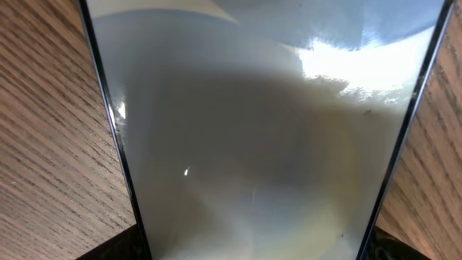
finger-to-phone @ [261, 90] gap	5.5 cm.
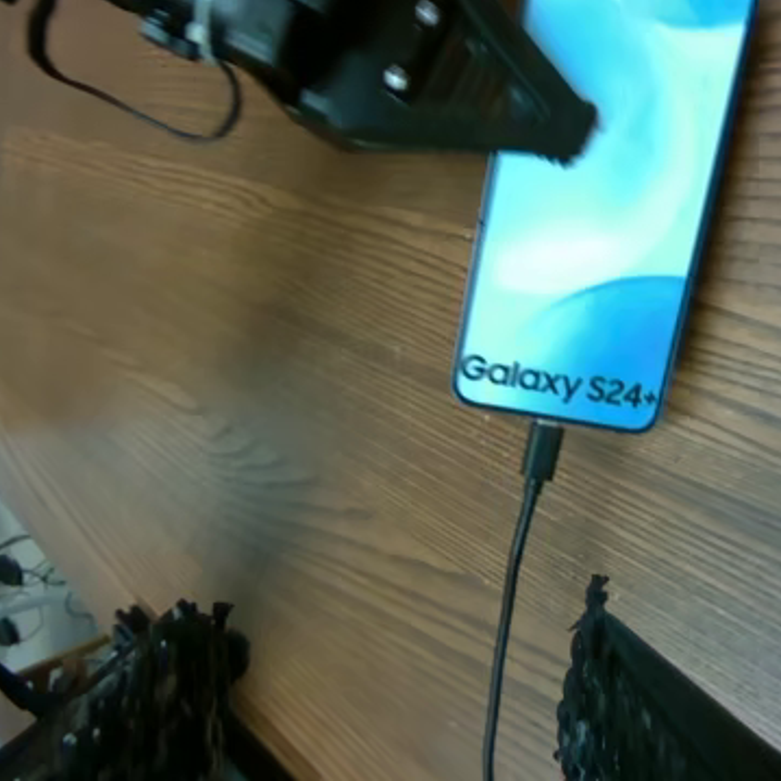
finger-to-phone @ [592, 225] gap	17.7 cm.
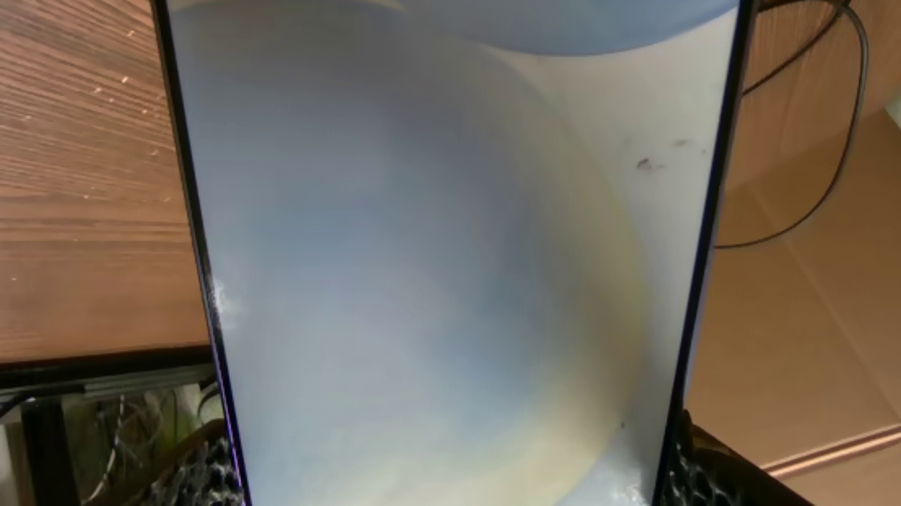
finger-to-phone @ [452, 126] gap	5.7 cm.
